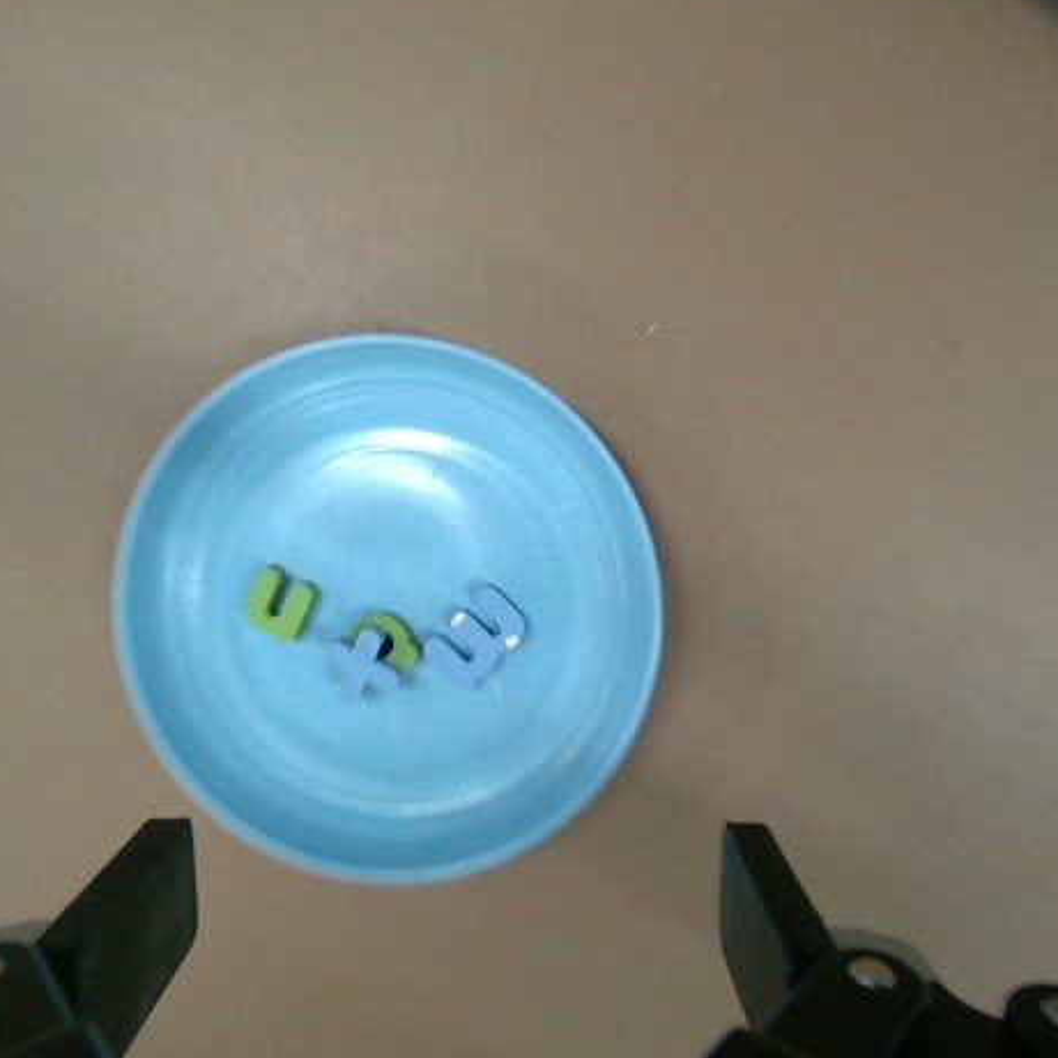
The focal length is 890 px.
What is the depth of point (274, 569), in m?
0.338
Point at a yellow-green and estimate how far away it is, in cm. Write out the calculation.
Pixel: (279, 601)
Endpoints: (252, 589), (307, 617)
Apparent span = √((307 - 252)² + (617 - 589)²) = 62 px
Physical span ≈ 2.4 cm
Distance = focal length × physical span / apparent span = 890 × 2.4 / 62 = 34.5 cm
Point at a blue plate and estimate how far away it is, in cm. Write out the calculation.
Pixel: (385, 606)
Endpoints: (113, 607), (663, 607)
Apparent span = 663 - 113 = 550 px
Physical span ≈ 20.0 cm
Distance = focal length × physical span / apparent span = 890 × 20.0 / 550 = 32.4 cm
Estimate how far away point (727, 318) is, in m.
0.330
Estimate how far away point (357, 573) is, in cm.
34.1
